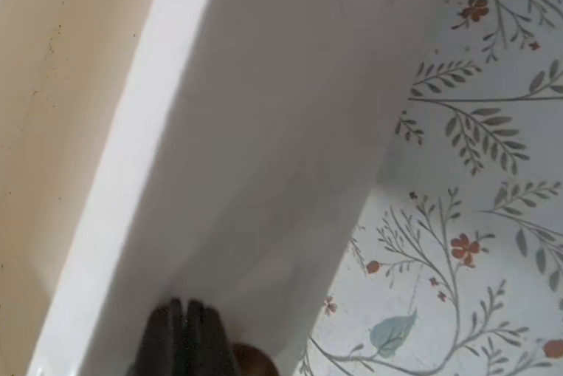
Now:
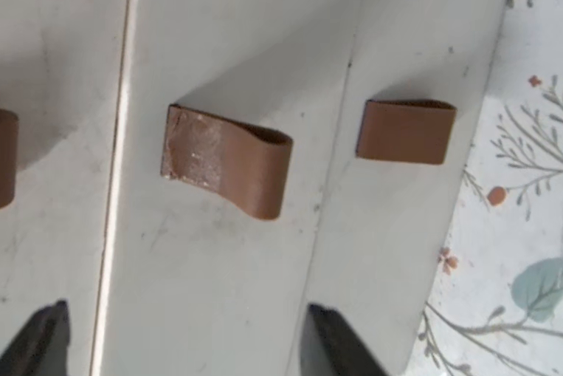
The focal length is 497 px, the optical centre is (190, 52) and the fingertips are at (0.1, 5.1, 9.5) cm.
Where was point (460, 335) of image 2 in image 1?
[329, 361]
